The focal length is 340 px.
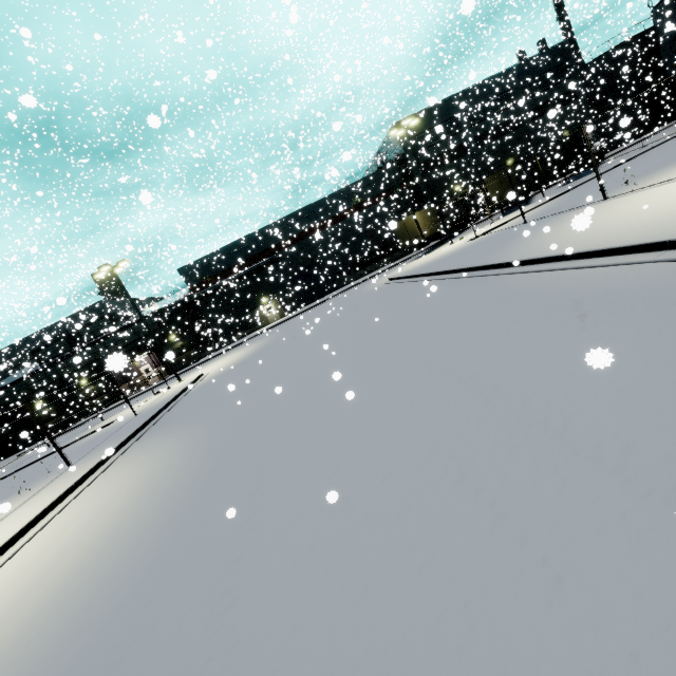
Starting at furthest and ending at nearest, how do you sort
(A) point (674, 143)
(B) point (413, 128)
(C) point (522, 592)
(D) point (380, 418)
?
(B) point (413, 128) > (A) point (674, 143) > (D) point (380, 418) > (C) point (522, 592)

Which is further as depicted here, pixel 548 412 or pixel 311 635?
pixel 548 412

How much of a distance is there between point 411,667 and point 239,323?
43.0 metres

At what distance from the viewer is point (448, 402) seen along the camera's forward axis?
4969mm

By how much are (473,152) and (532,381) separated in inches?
1885

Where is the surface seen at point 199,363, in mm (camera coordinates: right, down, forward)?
(-14999, 2795, 36500)

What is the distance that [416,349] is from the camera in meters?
7.93

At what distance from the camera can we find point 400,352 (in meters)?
8.28

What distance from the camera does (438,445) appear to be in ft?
13.6

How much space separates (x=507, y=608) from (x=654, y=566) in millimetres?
912

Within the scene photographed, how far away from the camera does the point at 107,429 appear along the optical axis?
19594 mm

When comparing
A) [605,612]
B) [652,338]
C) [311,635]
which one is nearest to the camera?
[605,612]

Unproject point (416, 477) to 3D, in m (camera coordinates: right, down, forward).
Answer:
(0.88, 1.57, 3.78)

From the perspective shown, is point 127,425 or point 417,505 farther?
point 127,425

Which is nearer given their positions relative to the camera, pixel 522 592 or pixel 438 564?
pixel 522 592

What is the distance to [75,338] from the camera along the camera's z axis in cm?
4341

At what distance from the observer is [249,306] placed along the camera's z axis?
4288cm

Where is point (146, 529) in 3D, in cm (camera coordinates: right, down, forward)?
(-326, 326, 575)

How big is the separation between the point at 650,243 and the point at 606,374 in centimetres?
449

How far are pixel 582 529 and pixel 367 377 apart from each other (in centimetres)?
540

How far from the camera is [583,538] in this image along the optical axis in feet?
7.83

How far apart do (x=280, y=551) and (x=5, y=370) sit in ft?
304

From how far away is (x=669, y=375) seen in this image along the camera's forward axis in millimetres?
3436
